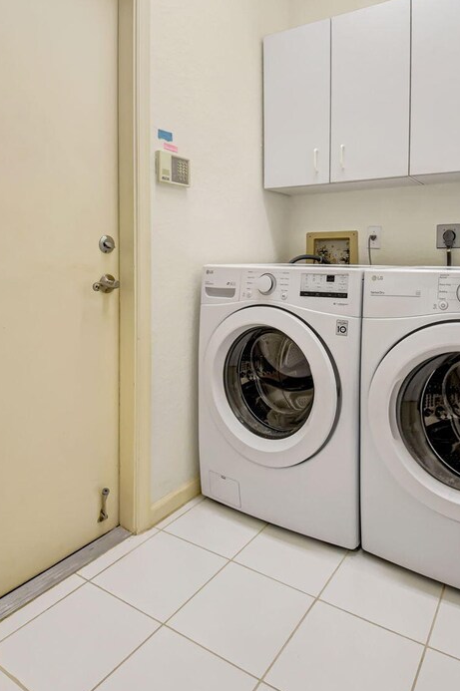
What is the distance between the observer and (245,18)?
2.09m

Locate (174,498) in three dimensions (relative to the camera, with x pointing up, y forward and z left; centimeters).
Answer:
(-61, 193, 22)

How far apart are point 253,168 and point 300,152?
0.23 m

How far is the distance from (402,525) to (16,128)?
1.65m

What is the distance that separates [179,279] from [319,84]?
106cm

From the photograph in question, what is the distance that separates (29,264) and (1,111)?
1.37ft

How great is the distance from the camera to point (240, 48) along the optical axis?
207 centimetres

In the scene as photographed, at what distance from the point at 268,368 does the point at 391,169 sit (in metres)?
0.94

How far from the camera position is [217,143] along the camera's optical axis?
6.47 ft

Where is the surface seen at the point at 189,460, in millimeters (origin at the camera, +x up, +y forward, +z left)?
(-475, 1998, 166)

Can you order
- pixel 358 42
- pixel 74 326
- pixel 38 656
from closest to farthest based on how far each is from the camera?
1. pixel 38 656
2. pixel 74 326
3. pixel 358 42

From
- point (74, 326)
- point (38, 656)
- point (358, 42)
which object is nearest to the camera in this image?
point (38, 656)

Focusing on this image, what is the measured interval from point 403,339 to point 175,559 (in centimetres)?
105

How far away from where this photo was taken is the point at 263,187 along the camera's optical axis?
2.28 m

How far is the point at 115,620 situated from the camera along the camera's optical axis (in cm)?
138

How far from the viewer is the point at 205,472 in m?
1.96

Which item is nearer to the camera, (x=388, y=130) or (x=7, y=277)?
(x=7, y=277)

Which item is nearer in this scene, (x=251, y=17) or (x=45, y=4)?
(x=45, y=4)

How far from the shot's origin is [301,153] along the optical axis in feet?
6.97

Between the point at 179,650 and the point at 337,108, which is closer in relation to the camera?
the point at 179,650

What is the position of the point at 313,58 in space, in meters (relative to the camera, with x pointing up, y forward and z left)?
(1.24, 2.04, -0.36)

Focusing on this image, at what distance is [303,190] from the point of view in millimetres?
2366

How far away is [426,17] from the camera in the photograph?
5.74ft
